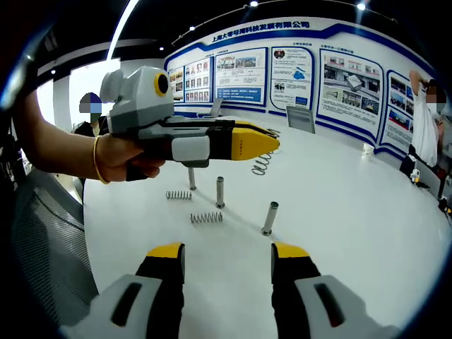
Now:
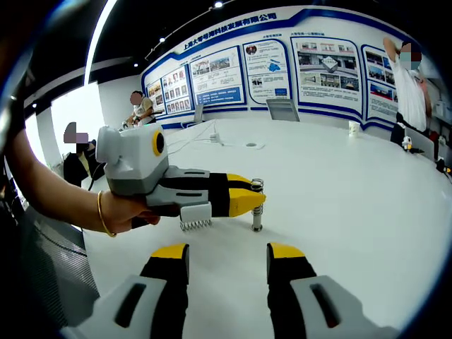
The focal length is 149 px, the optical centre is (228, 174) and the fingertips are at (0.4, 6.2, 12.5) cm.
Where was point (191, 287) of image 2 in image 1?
[186, 287]
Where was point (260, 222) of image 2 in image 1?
[271, 227]
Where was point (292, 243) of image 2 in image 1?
[297, 245]
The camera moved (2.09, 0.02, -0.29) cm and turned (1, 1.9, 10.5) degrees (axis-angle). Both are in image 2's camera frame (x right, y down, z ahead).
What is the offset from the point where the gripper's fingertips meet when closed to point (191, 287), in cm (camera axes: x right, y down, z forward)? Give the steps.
Same point in image 1: (186, 287)
Lens distortion: too large to triangulate
Estimated depth ≈ 13.7 cm
Right of the camera ≈ -4.5 cm
Down from the camera ≈ 13.6 cm
From the fingertips = (right, down, depth) - fingertips = (-4.5, 13.6, 13.7) - (0.4, 6.2, 12.5) = (-4.9, 7.4, 1.2) cm
Between the fingers? no
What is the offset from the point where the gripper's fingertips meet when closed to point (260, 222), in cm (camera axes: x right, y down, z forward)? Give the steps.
Same point in image 1: (271, 227)
Lens distortion: too large to triangulate
Estimated depth ≈ 20.4 cm
Right of the camera ≈ 4.7 cm
Down from the camera ≈ 6.9 cm
From the fingertips = (right, down, depth) - fingertips = (4.7, 6.9, 20.4) - (0.4, 6.2, 12.5) = (4.3, 0.7, 7.9) cm
Between the fingers? no
